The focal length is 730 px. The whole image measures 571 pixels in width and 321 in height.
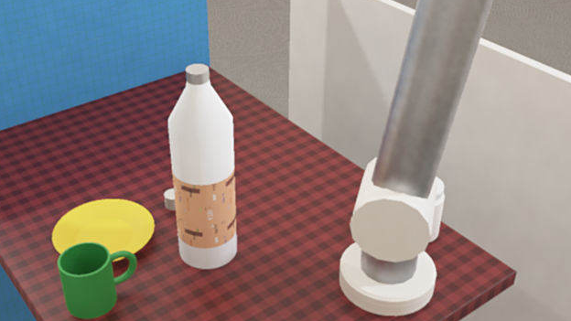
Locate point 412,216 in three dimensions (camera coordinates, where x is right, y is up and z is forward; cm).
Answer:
(15.9, -7.0, 92.1)

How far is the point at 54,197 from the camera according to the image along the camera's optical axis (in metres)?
1.227

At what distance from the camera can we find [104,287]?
0.987 metres

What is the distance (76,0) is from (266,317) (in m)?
0.742

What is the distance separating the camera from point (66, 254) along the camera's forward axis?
1.000 metres

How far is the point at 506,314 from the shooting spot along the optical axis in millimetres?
1526

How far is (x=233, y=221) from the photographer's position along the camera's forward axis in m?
1.075

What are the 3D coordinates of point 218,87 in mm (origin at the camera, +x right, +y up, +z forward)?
(-144, 157, 1554)

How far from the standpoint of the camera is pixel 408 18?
1453 millimetres

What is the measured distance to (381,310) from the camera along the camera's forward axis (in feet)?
3.301

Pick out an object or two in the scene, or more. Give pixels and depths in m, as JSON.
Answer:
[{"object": "mug", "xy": [95, 285], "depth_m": 0.973}, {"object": "plate", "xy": [105, 226], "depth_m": 1.159}, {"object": "bottle", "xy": [203, 173], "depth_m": 0.989}]

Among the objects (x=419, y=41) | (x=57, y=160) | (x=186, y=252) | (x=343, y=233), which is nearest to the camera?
(x=419, y=41)

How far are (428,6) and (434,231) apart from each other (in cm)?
44.0

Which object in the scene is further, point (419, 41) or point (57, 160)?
point (57, 160)

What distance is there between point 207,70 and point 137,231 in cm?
33.1

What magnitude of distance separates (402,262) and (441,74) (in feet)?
0.959

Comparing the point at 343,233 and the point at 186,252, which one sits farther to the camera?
the point at 343,233

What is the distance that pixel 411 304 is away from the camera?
1004 mm
